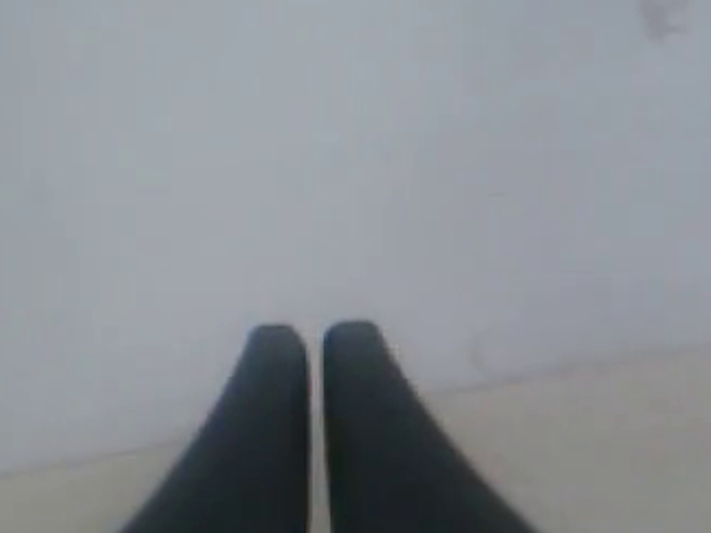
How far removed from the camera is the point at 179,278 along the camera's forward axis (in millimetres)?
647

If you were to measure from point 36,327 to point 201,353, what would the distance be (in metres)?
0.10

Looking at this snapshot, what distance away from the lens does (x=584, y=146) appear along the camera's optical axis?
0.64m

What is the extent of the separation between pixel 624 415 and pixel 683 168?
0.15m

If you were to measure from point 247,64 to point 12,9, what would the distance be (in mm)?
129

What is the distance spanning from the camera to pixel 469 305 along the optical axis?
2.238ft

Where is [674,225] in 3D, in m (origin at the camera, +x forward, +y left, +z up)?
(0.677, -0.195, 0.026)

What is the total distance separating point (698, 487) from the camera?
0.61 metres

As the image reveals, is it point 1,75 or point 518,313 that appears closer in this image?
point 1,75

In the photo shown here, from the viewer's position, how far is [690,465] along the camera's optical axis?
0.63 metres

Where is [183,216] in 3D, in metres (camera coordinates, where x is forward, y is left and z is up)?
(0.628, 0.100, 0.028)

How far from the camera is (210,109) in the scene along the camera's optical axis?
60.0 centimetres

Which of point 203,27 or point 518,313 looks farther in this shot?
point 518,313

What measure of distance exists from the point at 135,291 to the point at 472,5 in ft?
0.85

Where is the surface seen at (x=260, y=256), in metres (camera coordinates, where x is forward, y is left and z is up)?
(0.648, 0.056, 0.006)

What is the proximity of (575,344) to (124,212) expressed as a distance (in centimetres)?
29.5

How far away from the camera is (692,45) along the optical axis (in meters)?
0.62

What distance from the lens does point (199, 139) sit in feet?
2.00

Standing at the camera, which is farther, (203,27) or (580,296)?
(580,296)

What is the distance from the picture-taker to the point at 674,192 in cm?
66.6

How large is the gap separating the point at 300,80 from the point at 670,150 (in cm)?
22.7
